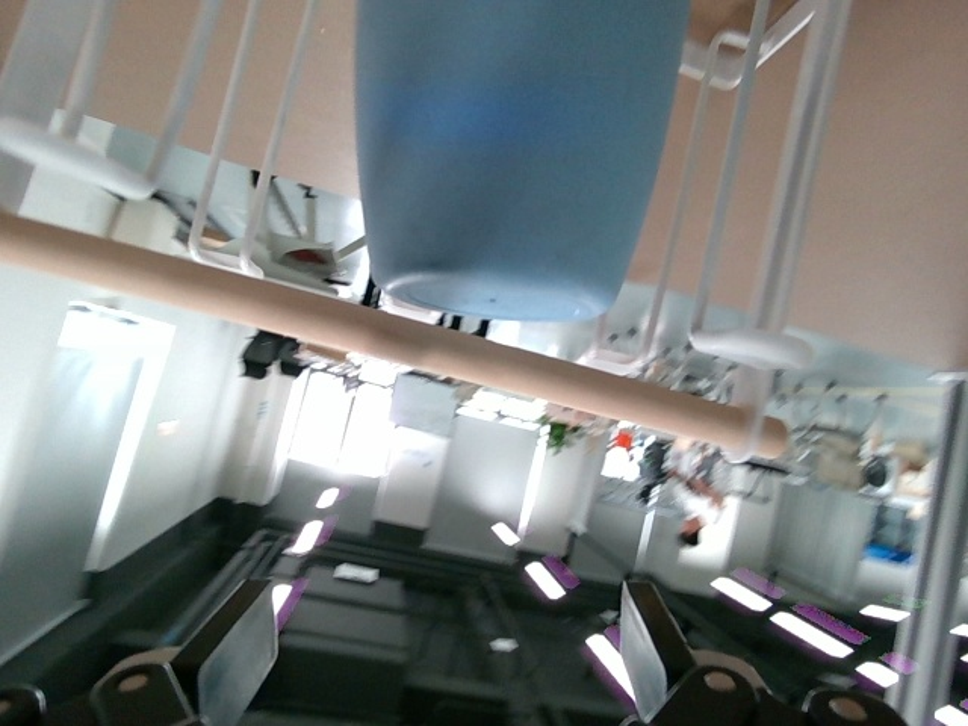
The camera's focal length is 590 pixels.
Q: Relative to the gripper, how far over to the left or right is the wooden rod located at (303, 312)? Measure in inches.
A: 1.6 inches left
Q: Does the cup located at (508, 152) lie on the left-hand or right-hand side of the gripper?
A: right
